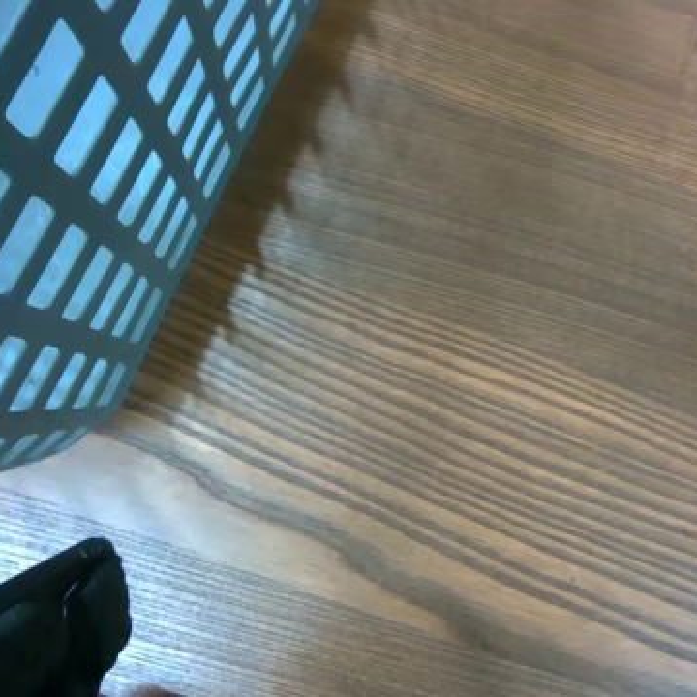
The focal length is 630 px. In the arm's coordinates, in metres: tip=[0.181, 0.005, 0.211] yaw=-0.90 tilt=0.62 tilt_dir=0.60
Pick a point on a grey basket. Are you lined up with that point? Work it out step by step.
Grey basket: at (30, 124)
Going straight down, the gripper lands at: (404, 487)
Gap right in the image ≈ -0.093 m
Gap up in the image ≈ 0.094 m
Image right, in the arm's axes = (cos(yaw), sin(yaw)) = (cos(-0.90), sin(-0.90)) = (0.622, -0.783)
Image up, in the arm's axes = (-sin(yaw), cos(yaw)) = (0.783, 0.622)
Move = gap right * image right + gap up * image up = -0.093 * (0.622, -0.783) + 0.094 * (0.783, 0.622) = (0.016, 0.131) m
New position = tip + move = (0.181, 0.005) + (0.016, 0.131) = (0.197, 0.136) m
Distance to move = sqrt(0.016^2 + 0.131^2) = 0.132 m
Lined up (within 0.02 m)? 0.132 >= 0.02, so no
